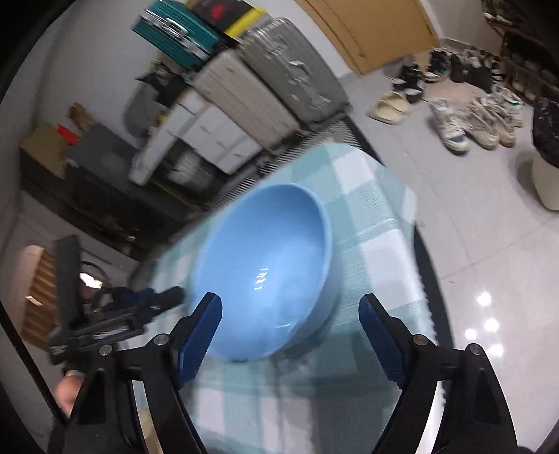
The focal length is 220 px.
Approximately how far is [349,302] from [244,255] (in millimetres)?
143

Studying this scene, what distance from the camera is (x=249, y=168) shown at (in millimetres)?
1539

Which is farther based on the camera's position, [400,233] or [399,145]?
[399,145]

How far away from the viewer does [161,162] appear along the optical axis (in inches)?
60.54

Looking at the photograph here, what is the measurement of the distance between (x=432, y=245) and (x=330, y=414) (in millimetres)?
601

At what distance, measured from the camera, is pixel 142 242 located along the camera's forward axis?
2.125 meters

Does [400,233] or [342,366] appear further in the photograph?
[400,233]

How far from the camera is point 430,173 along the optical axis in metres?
0.666

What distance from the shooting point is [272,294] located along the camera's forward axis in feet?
0.872

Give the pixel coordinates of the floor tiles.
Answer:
(482, 244)

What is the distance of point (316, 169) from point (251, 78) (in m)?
1.010

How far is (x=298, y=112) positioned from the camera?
3.737ft

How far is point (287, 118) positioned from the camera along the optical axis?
1.179 meters

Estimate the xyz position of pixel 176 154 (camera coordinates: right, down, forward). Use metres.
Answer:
(-0.923, -0.718, 1.488)

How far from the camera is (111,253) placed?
2.200 m

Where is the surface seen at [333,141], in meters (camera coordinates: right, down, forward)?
(0.252, -0.560, 1.090)

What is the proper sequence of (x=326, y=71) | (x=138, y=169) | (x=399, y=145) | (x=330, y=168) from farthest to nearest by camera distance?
(x=138, y=169) > (x=326, y=71) > (x=399, y=145) > (x=330, y=168)

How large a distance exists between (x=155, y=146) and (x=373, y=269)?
158.5cm
